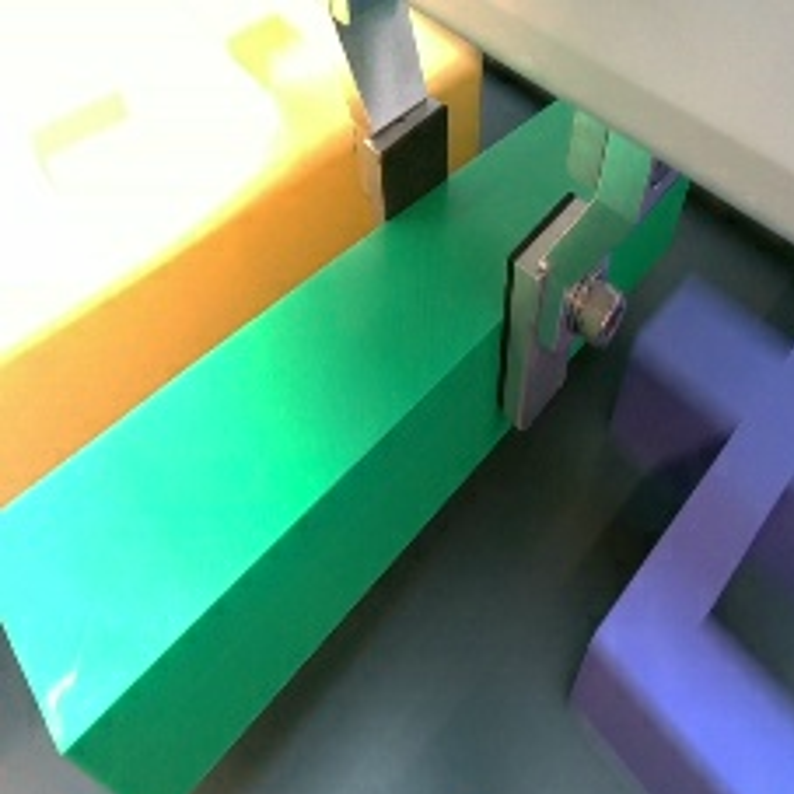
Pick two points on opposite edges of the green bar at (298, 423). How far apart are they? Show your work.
Physical span ≈ 19.0 cm
Edge pixels: (44, 712), (567, 120)
Span in pixels = √((567 − 44)² + (712 − 120)²) = 790 px
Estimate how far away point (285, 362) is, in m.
0.128
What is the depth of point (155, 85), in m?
0.180
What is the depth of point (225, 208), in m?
0.149
